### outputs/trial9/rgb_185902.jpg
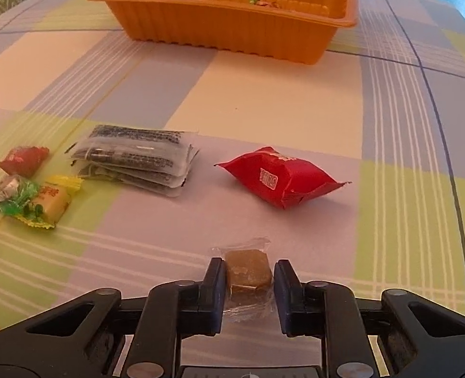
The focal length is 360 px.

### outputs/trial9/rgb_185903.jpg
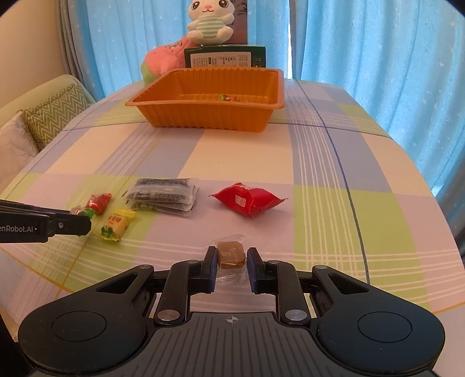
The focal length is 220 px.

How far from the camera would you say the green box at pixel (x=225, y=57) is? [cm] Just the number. 44.5
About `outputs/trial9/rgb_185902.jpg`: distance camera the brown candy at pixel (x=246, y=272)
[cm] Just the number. 13.6
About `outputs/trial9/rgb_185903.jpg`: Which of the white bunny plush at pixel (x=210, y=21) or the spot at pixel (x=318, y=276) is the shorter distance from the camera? spot at pixel (x=318, y=276)
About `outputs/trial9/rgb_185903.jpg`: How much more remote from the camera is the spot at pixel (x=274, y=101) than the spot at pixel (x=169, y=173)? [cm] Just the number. 9.3
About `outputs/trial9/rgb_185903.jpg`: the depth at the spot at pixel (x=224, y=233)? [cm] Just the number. 20.9
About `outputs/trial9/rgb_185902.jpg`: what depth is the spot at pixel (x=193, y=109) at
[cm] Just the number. 27.8
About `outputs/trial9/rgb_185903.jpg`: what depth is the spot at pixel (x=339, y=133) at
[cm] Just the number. 35.5
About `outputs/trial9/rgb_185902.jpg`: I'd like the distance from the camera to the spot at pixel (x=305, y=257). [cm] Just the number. 18.7
